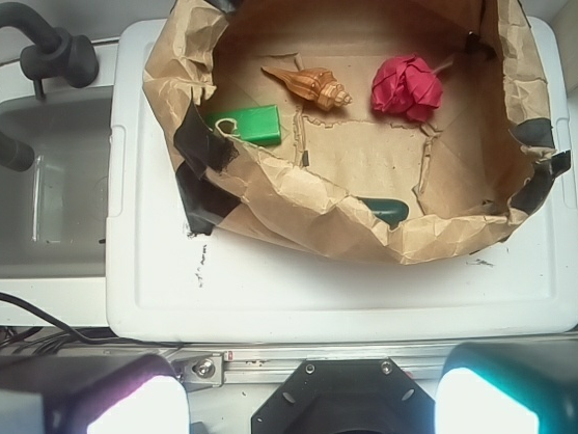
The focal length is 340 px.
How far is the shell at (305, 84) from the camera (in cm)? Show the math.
Actual size ≈ 2.8 cm
Edge pixels: (299, 97), (315, 67)
Apparent size = √((315 − 299)² + (97 − 67)²) = 34 px
Depth = focal length × actual size ÷ apparent size = 340 × 2.8 ÷ 34 = 28.0 cm
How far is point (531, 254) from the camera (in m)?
0.294
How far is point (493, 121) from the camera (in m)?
0.267
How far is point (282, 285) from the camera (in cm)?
29.6
